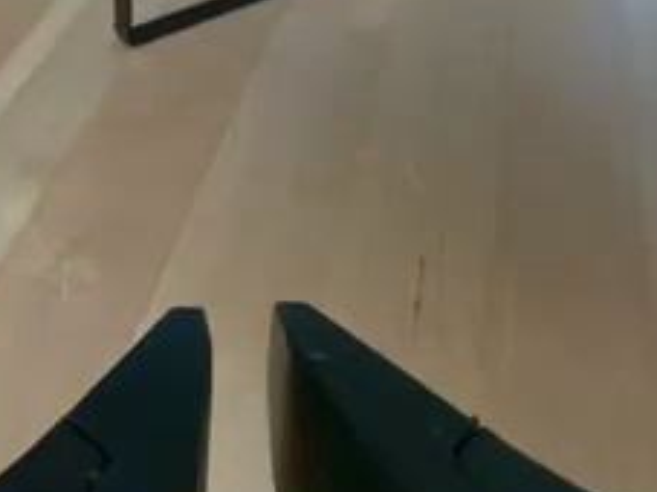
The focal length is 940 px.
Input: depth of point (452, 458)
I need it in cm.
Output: Its depth is about 7.1 cm.
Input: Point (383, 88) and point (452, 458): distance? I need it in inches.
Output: Estimated: 12.1 in.
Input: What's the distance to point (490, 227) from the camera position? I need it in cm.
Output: Around 31.9 cm.
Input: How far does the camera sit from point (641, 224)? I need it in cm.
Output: Somewhere near 33.0 cm.
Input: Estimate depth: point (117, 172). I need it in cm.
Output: It's 31.6 cm away.
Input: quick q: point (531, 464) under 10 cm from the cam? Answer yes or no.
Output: yes
